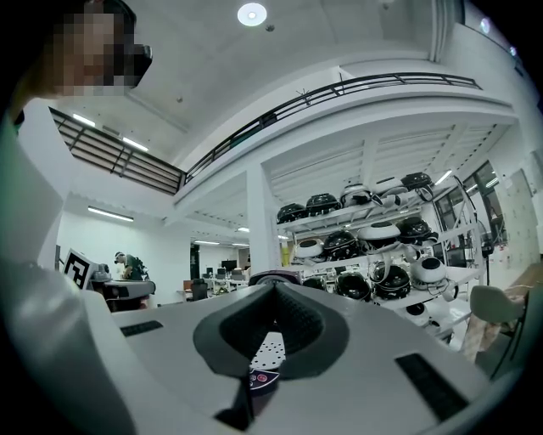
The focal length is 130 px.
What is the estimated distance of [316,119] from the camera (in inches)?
48.21

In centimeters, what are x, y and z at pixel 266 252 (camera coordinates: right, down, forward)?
(-7.6, 29.9, 117.7)

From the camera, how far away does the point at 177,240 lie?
142.20 inches

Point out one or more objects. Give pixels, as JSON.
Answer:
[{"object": "steamer tray", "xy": [270, 347]}]

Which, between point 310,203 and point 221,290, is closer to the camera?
point 310,203

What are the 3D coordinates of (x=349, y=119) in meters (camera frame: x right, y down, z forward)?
(0.799, -1.082, 1.037)

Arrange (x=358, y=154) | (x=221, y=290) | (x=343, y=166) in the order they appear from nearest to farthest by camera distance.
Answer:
(x=358, y=154) < (x=343, y=166) < (x=221, y=290)

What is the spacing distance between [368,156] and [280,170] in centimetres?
145.7

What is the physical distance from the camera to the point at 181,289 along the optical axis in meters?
3.255

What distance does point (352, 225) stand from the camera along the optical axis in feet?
4.908

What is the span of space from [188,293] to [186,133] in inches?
198.76

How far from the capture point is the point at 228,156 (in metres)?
1.695

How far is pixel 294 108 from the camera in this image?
1.814 metres

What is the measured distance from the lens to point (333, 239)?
1.097 m

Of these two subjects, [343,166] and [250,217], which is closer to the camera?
[250,217]

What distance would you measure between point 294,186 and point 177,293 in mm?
4558

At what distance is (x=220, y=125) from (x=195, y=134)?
95.2 centimetres

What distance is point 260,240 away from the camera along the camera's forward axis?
1.238 meters
